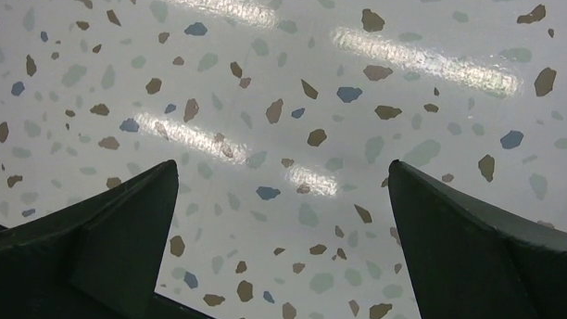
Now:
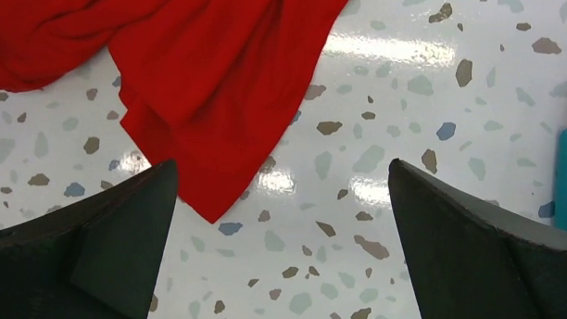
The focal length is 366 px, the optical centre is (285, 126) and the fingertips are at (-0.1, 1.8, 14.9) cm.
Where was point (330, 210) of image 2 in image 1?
[371, 196]
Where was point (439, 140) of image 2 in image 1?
[502, 148]
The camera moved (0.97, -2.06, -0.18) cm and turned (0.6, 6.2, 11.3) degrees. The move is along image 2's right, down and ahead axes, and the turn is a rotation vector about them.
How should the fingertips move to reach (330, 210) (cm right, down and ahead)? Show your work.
Match in image 1: (371, 196)
Lens distortion: small
Without the rotation = (371, 196) rotated by (-0.6, -6.2, -11.3) degrees = (343, 184)
Disparity in y = 184 - 210 = -26 px
Pixels from centre = 184 - 126 = 58 px
Depth = (focal length * move down - pixels from centre * move ahead) / disparity = (366 * (-2.06) - 58 * (-0.18)) / (-26) = (-753.96 - (-10.44)) / (-26) = -743.52 / (-26) = 28.6 cm
Right of the camera = (x - centre x) * depth / focal length = (330 - 285) * 28.6 / 366 = 3.5 cm
Down from the camera = (y - centre y) * depth / focal length = (210 - 126) * 28.6 / 366 = 6.6 cm
Offset = (right, down, depth) - fingertips = (3.5, 6.6, 28.6) - (-0.1, 1.8, 14.9) = (3.6, 4.8, 13.7) cm
Between the fingers? no
